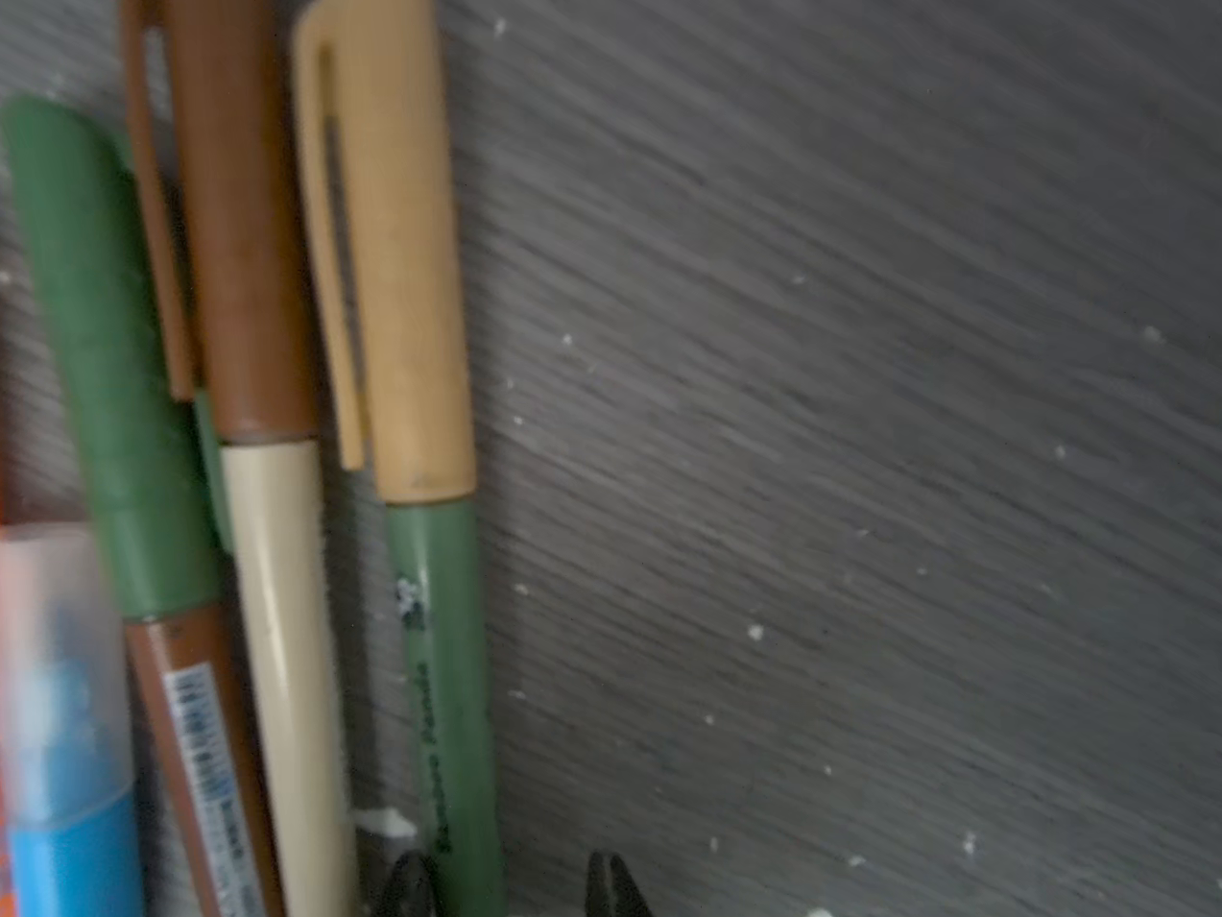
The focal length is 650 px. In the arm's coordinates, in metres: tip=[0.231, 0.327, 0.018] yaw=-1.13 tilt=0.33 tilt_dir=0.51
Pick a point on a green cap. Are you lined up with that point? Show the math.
Green cap: pixel (104, 353)
Spot straight below the gripper: (509, 883)
Error right in the picture ≈ -0.049 m
Error up in the picture ≈ 0.070 m
Picture right, in the arm's axes = (cos(yaw), sin(yaw)) = (cos(-1.13), sin(-1.13)) = (0.427, -0.904)
Picture up, in the arm's axes = (-sin(yaw), cos(yaw)) = (0.904, 0.427)
Move = error right · picture right + error up · picture up = -0.049 · (0.427, -0.904) + 0.070 · (0.904, 0.427) = (0.042, 0.074) m
Target = tip + move = (0.231, 0.327) + (0.042, 0.074) = (0.273, 0.401) m
Distance to move = √(0.042² + 0.074²) = 0.085 m
Lined up (within 0.02 m)? 0.085 ≥ 0.02, so no
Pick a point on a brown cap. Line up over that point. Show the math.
Brown cap: pixel (231, 184)
Spot straight below the gripper: (509, 883)
Error right in the picture ≈ -0.032 m
Error up in the picture ≈ 0.088 m
Picture right, in the arm's axes = (cos(yaw), sin(yaw)) = (cos(-1.13), sin(-1.13)) = (0.427, -0.904)
Picture up, in the arm's axes = (-sin(yaw), cos(yaw)) = (0.904, 0.427)
Move = error right · picture right + error up · picture up = -0.032 · (0.427, -0.904) + 0.088 · (0.904, 0.427) = (0.066, 0.067) m
Target = tip + move = (0.231, 0.327) + (0.066, 0.067) = (0.297, 0.394) m
Distance to move = √(0.066² + 0.067²) = 0.094 m
Lined up already (within 0.02 m)? 0.094 ≥ 0.02, so no
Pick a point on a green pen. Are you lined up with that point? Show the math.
Green pen: pixel (444, 730)
Spot straight below the gripper: (509, 883)
Error right in the picture ≈ -0.008 m
Error up in the picture ≈ 0.025 m
Picture right, in the arm's axes = (cos(yaw), sin(yaw)) = (cos(-1.13), sin(-1.13)) = (0.427, -0.904)
Picture up, in the arm's axes = (-sin(yaw), cos(yaw)) = (0.904, 0.427)
Move = error right · picture right + error up · picture up = -0.008 · (0.427, -0.904) + 0.025 · (0.904, 0.427) = (0.019, 0.018) m
Target = tip + move = (0.231, 0.327) + (0.019, 0.018) = (0.250, 0.345) m
Distance to move = √(0.019² + 0.018²) = 0.026 m
Lined up (within 0.02 m)? 0.026 ≥ 0.02, so no
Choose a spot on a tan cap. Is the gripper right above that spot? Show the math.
Tan cap: pixel (394, 230)
Spot straight below the gripper: (509, 883)
Error right in the picture ≈ -0.014 m
Error up in the picture ≈ 0.084 m
Picture right, in the arm's axes = (cos(yaw), sin(yaw)) = (cos(-1.13), sin(-1.13)) = (0.427, -0.904)
Picture up, in the arm's axes = (-sin(yaw), cos(yaw)) = (0.904, 0.427)
Move = error right · picture right + error up · picture up = -0.014 · (0.427, -0.904) + 0.084 · (0.904, 0.427) = (0.070, 0.049) m
Target = tip + move = (0.231, 0.327) + (0.070, 0.049) = (0.301, 0.376) m
Distance to move = √(0.070² + 0.049²) = 0.085 m
Lined up (within 0.02 m)? 0.085 ≥ 0.02, so no
